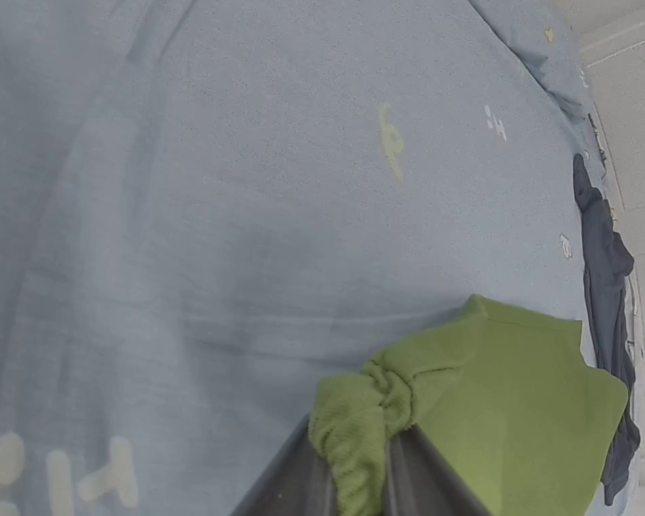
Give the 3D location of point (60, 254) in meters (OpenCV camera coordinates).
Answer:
(-0.086, 0.000, 0.101)

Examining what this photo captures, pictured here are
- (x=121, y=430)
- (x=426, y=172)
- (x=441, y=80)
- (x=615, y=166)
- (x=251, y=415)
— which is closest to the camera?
(x=121, y=430)

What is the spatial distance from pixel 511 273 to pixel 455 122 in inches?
5.73

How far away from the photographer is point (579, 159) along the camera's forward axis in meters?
0.593

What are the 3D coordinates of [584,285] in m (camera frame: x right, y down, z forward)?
(0.412, 0.051, 0.465)

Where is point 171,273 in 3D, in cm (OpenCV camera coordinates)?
(-5.5, 0.6, 12.3)

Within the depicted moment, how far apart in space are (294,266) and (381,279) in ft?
0.181

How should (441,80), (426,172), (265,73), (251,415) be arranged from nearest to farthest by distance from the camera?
1. (251,415)
2. (265,73)
3. (426,172)
4. (441,80)

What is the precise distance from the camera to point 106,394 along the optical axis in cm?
10.2

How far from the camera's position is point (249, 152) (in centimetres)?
15.0

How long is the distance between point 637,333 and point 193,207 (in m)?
1.029

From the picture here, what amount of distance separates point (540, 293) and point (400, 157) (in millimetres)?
240

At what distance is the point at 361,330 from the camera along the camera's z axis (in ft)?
0.568

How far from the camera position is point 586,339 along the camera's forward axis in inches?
17.37

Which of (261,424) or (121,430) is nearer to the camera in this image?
(121,430)

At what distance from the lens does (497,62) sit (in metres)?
0.389

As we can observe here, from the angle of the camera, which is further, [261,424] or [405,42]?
[405,42]

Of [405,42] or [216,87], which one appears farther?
[405,42]

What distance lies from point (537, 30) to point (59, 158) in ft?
2.216

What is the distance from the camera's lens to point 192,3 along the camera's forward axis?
14.1 centimetres

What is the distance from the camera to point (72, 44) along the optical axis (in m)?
0.107

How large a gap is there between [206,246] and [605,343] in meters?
0.629

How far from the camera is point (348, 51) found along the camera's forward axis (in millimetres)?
204
